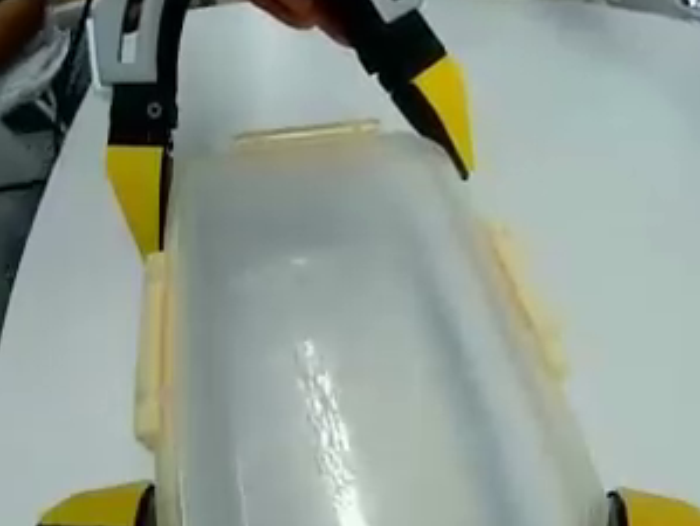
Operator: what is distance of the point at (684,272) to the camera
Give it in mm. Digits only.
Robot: 242
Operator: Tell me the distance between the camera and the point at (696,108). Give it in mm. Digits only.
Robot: 378
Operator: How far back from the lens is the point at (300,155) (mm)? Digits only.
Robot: 188
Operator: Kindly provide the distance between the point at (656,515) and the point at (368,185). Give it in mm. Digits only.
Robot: 147
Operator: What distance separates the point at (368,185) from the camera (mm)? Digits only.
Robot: 187
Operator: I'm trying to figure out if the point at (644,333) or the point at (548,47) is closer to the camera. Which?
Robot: point at (644,333)
